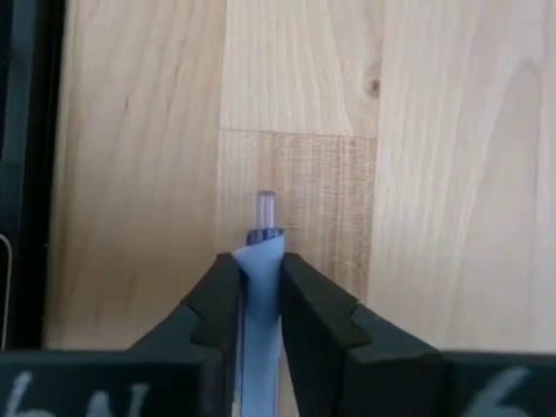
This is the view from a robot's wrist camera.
Euclidean distance to the black frame rail at (17, 138) from fingertips (centimeters): 8
camera depth of the slim grey pen at (260, 261) (centimeters): 10
TCP centering move for the slim grey pen at (260, 261) (centimeters): 0 to the left, then 1 up
